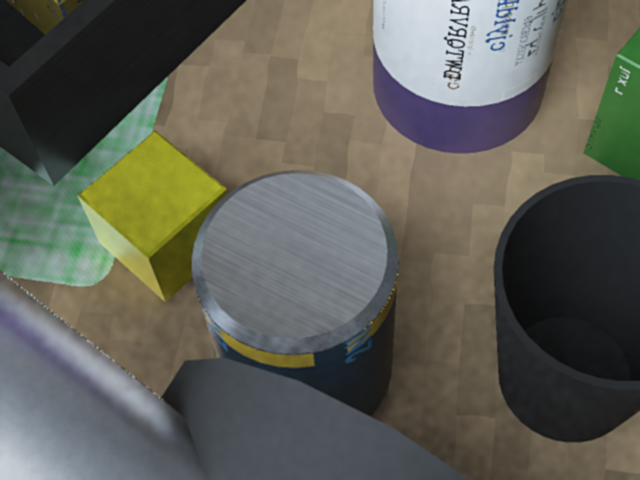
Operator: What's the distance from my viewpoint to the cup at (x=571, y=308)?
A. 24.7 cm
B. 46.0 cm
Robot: B.
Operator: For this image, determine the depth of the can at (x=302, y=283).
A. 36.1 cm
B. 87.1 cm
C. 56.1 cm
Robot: A.
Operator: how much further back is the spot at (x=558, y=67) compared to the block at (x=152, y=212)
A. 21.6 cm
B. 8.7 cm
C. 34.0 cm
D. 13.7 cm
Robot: B.
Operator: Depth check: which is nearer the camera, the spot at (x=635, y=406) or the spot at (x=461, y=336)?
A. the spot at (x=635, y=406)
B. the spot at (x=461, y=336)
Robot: A.
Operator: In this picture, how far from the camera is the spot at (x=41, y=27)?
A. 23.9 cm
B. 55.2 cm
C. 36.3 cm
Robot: B.
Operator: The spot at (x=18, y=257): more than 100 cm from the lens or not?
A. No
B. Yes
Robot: A.
